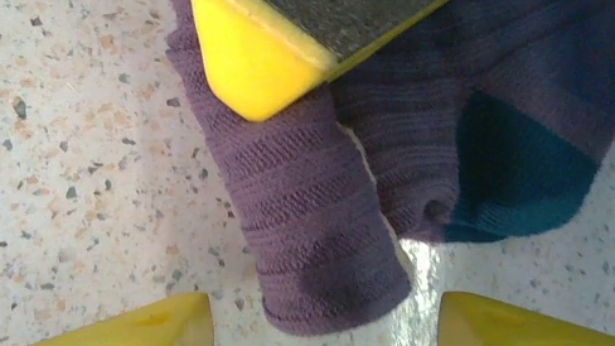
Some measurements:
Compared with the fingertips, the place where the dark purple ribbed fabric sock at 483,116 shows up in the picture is higher.
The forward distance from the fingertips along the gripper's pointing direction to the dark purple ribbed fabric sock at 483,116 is 8 centimeters.
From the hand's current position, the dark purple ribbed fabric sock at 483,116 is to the right.
